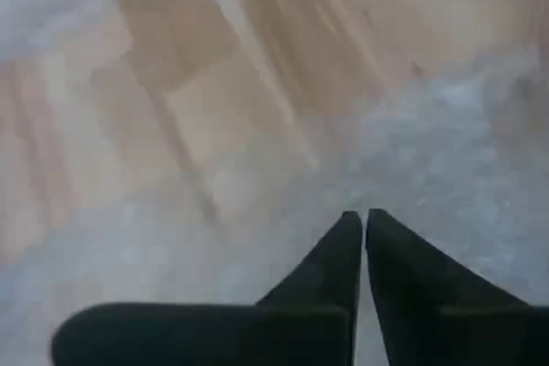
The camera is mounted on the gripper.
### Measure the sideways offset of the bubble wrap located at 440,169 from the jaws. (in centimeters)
right 3.5

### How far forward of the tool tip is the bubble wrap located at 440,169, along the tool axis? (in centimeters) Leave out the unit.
4.2

